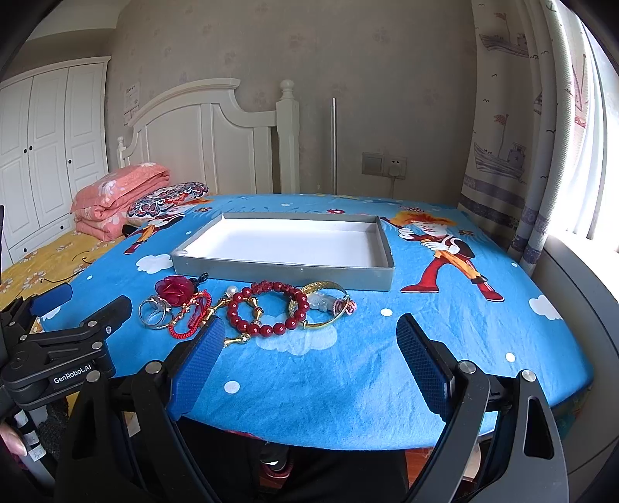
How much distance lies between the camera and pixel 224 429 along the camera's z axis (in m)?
0.129

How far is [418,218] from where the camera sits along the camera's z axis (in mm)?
491

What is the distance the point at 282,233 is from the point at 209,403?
0.300m

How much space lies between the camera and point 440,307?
237 millimetres

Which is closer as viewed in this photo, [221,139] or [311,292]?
[311,292]

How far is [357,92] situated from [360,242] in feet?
2.356

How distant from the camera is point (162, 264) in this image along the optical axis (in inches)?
12.99

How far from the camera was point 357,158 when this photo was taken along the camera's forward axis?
87.0cm

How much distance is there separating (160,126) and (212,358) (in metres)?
1.525

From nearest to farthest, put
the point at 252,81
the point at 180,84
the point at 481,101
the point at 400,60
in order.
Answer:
the point at 481,101 < the point at 400,60 < the point at 252,81 < the point at 180,84

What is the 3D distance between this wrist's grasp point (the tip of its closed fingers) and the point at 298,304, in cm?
9.9

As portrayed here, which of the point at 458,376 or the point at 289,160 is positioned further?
the point at 289,160

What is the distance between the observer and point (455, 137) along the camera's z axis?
69.1cm

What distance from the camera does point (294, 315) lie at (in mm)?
215

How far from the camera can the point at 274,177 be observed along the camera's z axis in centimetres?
100.5

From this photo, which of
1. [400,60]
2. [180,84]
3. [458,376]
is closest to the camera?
[458,376]

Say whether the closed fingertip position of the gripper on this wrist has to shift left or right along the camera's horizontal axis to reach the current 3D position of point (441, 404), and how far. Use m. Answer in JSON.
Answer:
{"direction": "right", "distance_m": 0.043}

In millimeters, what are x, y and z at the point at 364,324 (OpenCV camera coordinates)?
(52, 67, 224)

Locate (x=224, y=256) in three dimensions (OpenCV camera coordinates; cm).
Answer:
(-12.9, 0.1, 34.2)

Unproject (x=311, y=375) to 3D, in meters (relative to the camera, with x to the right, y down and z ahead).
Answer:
(0.000, 0.096, 0.174)

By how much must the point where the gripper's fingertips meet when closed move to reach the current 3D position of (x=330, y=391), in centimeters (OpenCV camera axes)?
(1.3, 6.7, 3.1)

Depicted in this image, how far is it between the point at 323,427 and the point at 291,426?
0.023 m

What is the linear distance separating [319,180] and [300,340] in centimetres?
85.1

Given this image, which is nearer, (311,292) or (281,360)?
(281,360)

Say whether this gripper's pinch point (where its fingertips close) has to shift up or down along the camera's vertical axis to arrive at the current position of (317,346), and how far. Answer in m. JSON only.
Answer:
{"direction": "down", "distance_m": 0.044}

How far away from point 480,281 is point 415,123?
0.712 meters

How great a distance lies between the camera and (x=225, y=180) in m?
1.073
